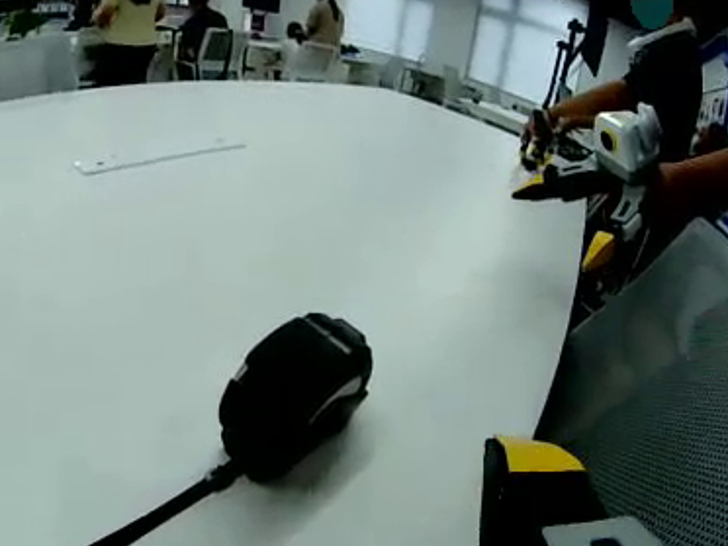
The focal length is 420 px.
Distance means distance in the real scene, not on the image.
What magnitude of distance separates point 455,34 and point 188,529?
679.5 centimetres

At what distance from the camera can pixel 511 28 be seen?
16.865 feet

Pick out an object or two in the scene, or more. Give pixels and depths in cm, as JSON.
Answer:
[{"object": "tape measure", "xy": [296, 390], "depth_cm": 18.5}]

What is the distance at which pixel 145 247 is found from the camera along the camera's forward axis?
0.360 m

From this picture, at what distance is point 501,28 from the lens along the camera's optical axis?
521.1 centimetres

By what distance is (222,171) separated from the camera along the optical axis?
1.837 ft

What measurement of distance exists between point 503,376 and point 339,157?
1.695 ft

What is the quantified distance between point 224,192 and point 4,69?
36.70 inches

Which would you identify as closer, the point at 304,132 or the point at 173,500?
the point at 173,500

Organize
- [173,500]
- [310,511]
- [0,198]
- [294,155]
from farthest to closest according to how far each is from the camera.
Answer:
[294,155]
[0,198]
[310,511]
[173,500]

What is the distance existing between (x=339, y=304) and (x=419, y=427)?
13.9cm

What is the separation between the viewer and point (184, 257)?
1.198ft

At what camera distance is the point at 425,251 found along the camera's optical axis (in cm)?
51.0

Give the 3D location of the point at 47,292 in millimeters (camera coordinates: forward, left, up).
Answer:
(268, 254, -21)

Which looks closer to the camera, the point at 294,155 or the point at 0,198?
the point at 0,198

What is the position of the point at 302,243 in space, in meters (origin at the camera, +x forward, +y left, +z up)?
(0.445, 0.067, 0.032)

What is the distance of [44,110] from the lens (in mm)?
635

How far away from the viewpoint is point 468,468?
0.261 m
